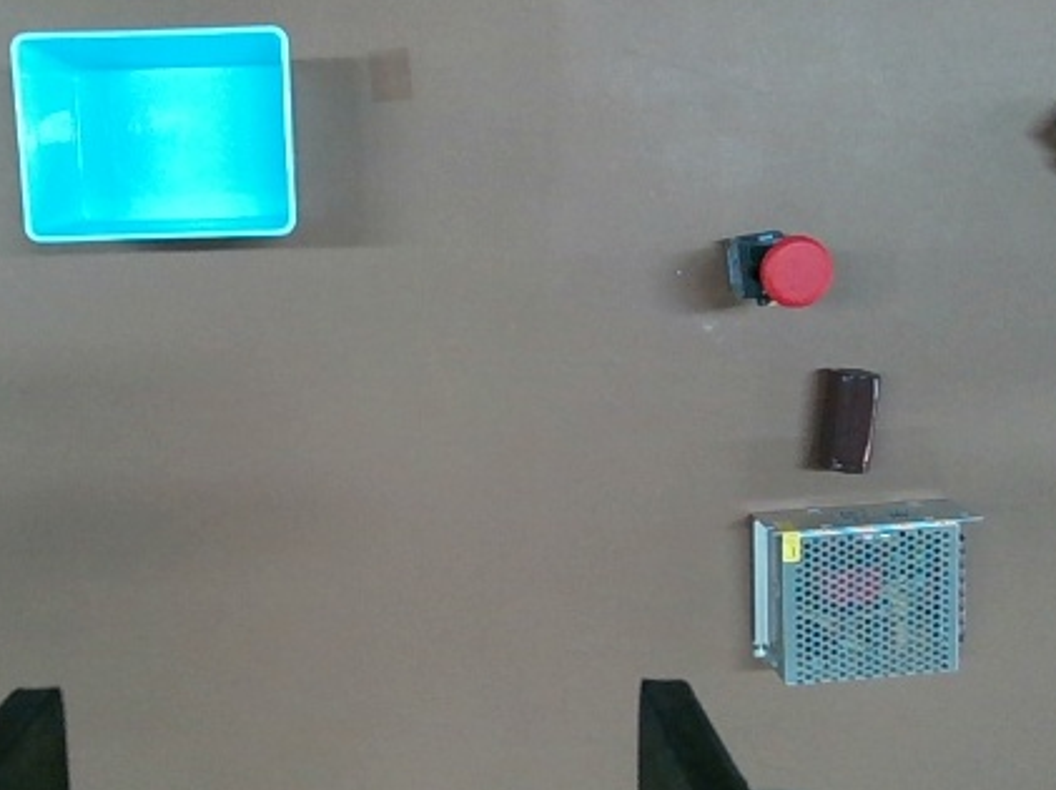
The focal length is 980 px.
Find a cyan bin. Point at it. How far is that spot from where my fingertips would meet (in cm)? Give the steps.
Where the fingertips would meet: pixel (358, 706), depth ~ 16.4 cm
Cyan bin: pixel (154, 136), depth ~ 57.8 cm
Ahead = object depth - fingertip depth = 57.8 - 16.4 = 41.4 cm
Right of the fingertips ~ -14.7 cm
Down from the fingertips ~ -18.3 cm
Total distance = sqrt(ahead**2 + right**2 + down**2) = sqrt(41.4**2 + (-14.7)**2 + (-18.3)**2) = 47.6 cm
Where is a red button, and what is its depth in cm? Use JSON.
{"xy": [793, 269], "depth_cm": 51.6}
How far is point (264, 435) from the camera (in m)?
0.60
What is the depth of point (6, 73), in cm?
57.0
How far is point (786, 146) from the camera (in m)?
0.58
